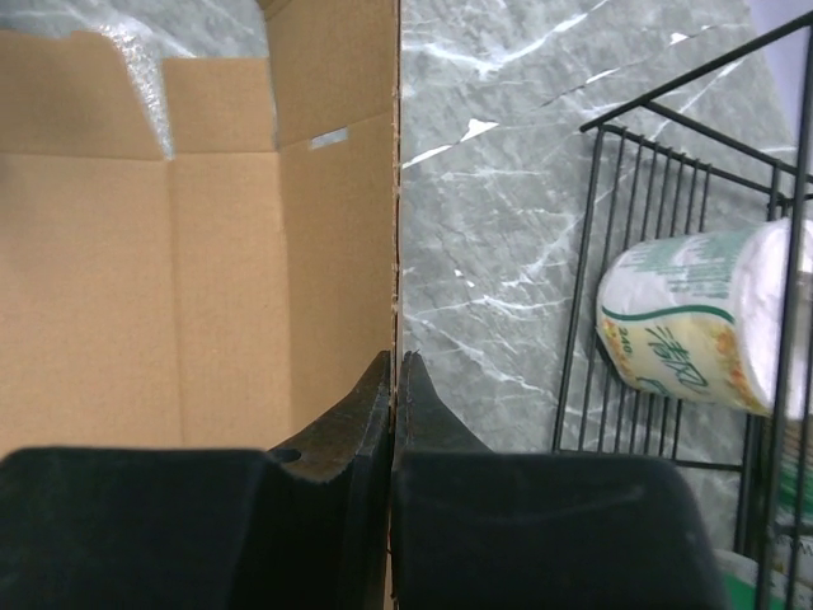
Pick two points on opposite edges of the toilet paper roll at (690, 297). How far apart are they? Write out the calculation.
Real size: about 9.2 cm
Edges: (681, 398), (696, 235)
Size in the image = sqrt((696 - 681)^2 + (398 - 235)^2) = 164 px
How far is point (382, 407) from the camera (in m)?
0.101
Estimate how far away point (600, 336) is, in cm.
31.3
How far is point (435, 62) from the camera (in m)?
0.295
